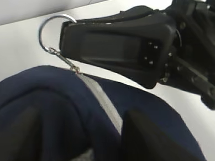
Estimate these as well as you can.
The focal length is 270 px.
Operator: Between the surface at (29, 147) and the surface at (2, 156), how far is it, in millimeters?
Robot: 13 millimeters.
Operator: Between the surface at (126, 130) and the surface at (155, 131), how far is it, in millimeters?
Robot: 12 millimeters.
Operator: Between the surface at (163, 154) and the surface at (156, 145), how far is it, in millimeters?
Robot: 5 millimeters.
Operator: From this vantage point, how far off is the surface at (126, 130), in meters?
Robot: 0.105 meters.
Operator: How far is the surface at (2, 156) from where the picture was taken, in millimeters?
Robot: 75 millimeters.
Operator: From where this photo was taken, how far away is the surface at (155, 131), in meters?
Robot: 0.097 meters.
